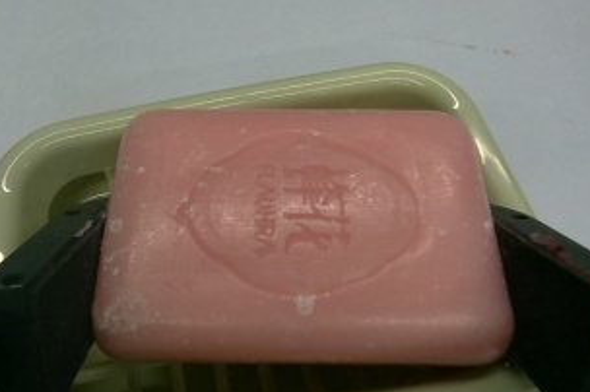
How does the soap dish near (53, 171) compare with the pink soap bar in distance from the camera? Answer closer or farther.
Farther.
Does the pink soap bar have a width smaller than 30 millimetres? True or false?
False.
As seen in the frame, should the soap dish near (53, 171) be carried up or down to reach the pink soap bar?
Down.
Is the soap dish near (53, 171) on the right-hand or left-hand side of the pink soap bar in this picture?
Left.
